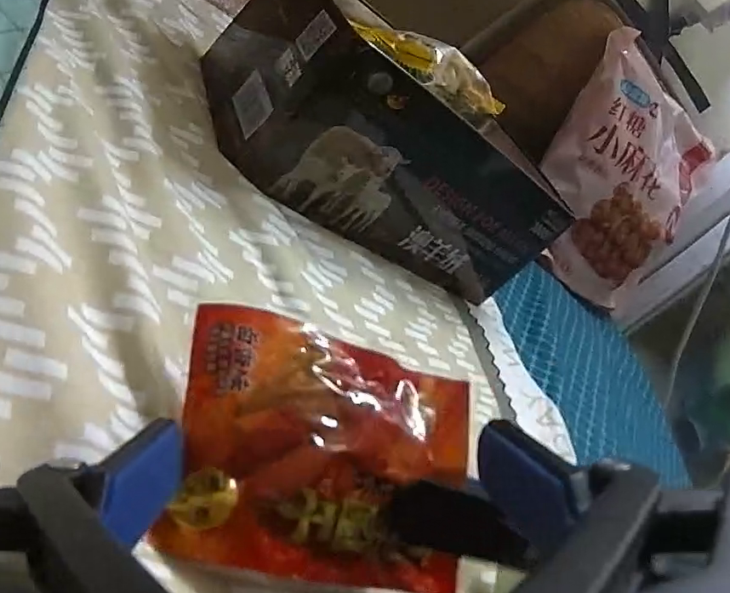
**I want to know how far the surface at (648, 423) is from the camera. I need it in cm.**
52.0 centimeters

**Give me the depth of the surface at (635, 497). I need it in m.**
0.086 meters

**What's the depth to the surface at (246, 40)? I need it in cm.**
29.1 centimeters

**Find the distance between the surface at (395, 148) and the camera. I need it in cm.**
27.2 centimeters

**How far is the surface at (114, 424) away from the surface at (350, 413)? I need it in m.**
0.056 meters

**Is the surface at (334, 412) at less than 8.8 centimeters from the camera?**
no

